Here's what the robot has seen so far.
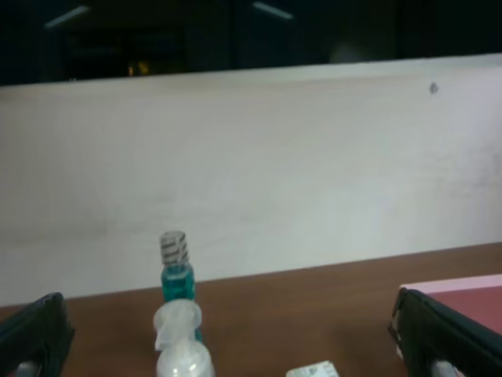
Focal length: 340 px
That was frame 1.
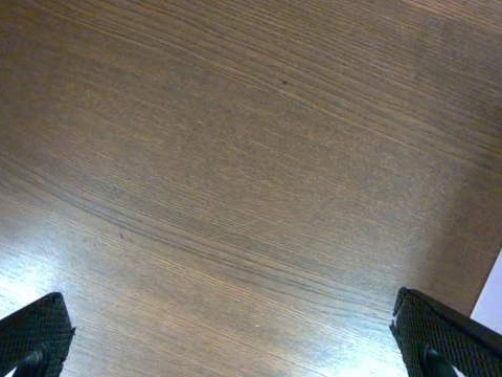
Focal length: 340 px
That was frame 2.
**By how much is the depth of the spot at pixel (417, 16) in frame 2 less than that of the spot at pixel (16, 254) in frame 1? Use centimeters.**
29.9 centimetres

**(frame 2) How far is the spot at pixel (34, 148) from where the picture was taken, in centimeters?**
Around 31.1 centimetres

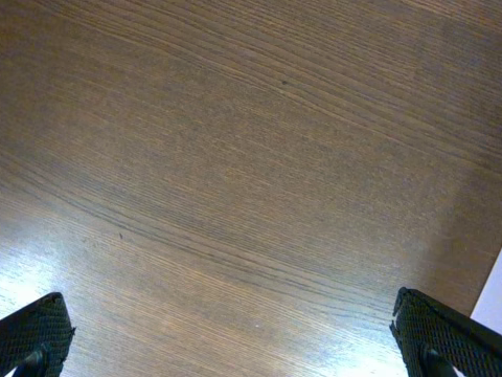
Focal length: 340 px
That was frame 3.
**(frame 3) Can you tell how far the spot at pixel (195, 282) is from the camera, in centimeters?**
Around 32.5 centimetres

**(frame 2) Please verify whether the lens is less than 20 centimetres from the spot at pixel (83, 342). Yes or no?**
No

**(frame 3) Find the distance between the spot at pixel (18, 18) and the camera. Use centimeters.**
Around 29.2 centimetres

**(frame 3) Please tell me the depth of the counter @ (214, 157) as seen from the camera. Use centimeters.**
Around 30.4 centimetres

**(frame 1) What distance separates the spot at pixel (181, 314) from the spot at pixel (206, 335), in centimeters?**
Around 26.6 centimetres

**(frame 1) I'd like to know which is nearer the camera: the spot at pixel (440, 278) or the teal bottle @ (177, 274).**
The teal bottle @ (177, 274)

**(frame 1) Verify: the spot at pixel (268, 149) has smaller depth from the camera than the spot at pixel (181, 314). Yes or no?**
No

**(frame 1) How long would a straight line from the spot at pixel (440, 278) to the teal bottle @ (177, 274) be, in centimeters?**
Around 47.7 centimetres

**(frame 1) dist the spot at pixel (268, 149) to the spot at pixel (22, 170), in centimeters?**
Around 42.4 centimetres

